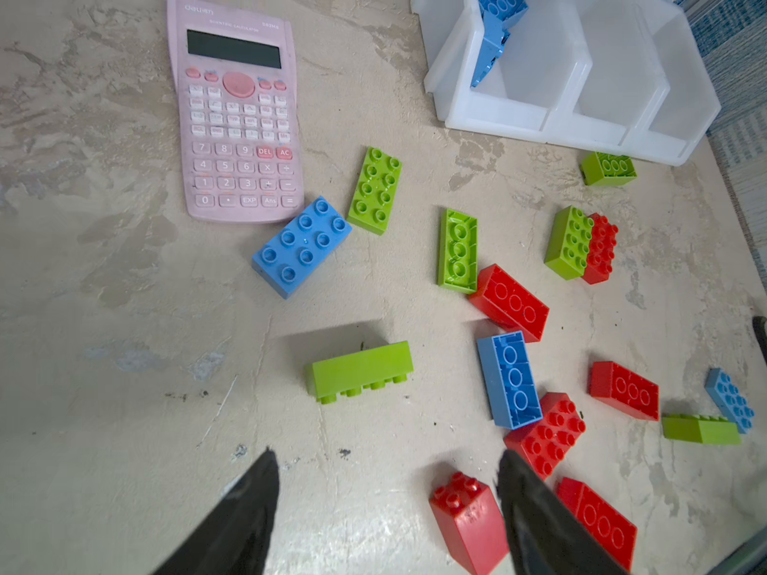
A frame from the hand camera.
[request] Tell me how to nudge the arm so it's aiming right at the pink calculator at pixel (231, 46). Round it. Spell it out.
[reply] eleven centimetres left and twelve centimetres up
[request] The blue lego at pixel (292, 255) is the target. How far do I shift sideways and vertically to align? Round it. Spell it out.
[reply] six centimetres left and one centimetre up
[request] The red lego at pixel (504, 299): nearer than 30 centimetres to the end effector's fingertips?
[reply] yes
